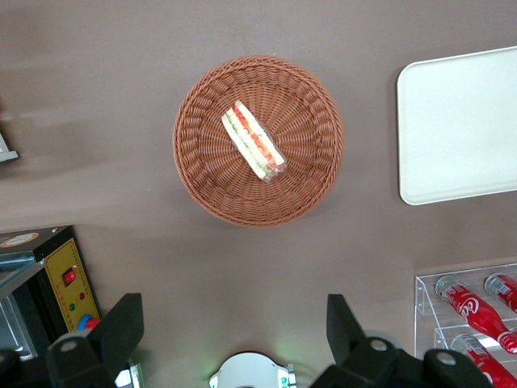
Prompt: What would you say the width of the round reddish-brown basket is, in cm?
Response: 28.9 cm

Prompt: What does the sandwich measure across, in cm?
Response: 5.3 cm

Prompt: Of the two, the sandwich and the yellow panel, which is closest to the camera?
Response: the sandwich

